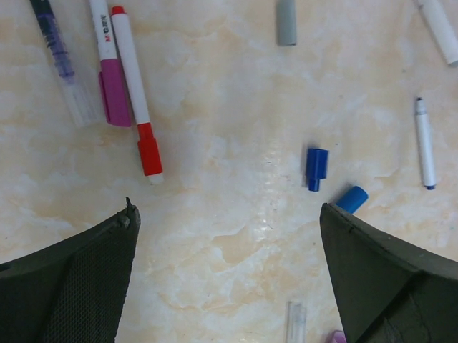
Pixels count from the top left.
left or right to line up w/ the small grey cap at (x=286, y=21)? right
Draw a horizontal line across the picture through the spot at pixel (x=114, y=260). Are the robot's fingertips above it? yes
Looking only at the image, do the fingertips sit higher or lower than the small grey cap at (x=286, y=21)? lower
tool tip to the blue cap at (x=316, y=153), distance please about 11 centimeters
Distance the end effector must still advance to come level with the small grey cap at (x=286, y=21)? about 14 centimeters
